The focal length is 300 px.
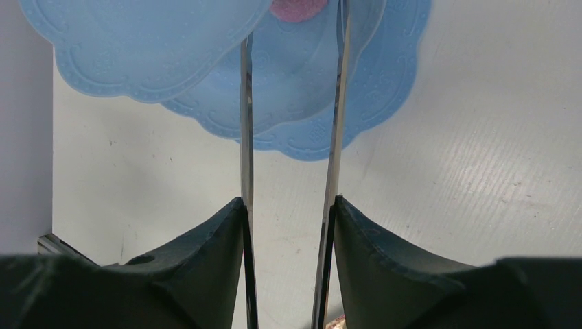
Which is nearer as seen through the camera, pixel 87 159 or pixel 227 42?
pixel 227 42

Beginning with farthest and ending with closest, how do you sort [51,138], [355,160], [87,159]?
[51,138] > [87,159] > [355,160]

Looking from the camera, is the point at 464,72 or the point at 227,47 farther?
the point at 464,72

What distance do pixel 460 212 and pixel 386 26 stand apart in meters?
0.196

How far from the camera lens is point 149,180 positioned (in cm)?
46.4

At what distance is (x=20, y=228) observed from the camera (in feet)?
1.974

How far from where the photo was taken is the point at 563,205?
256 mm

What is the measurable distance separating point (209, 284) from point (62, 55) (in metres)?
0.153

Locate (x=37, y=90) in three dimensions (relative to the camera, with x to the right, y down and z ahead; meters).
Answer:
(-0.452, -0.137, 0.521)

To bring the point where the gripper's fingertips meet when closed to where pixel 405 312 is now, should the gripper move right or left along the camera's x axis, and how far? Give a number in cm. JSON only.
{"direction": "right", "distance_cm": 2.4}

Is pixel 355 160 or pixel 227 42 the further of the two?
pixel 355 160

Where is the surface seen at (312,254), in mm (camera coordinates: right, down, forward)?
(26, 109, 367)

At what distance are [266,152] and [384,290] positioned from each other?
0.307 m

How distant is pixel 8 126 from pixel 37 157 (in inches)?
3.00

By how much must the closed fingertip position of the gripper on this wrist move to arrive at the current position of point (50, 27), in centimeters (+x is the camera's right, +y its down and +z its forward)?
(-12.5, -9.1, 0.4)

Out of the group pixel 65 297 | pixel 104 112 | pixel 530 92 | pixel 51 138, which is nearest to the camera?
pixel 65 297

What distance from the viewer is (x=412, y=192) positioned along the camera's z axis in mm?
306

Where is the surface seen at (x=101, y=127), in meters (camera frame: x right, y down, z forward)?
(-0.317, -0.067, 0.489)

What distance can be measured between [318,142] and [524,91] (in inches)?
7.61

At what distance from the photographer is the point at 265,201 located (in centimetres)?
38.1

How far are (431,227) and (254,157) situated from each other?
0.710ft

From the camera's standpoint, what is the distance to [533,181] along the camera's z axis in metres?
0.261

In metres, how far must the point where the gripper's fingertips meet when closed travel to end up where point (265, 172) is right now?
0.226

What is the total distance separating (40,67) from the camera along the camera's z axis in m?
0.514

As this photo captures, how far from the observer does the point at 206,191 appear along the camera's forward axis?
0.419 metres

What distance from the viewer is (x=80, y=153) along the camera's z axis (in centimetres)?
52.6

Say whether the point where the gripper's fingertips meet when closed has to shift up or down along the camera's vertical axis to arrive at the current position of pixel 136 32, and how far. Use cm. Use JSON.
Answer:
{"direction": "up", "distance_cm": 8.7}
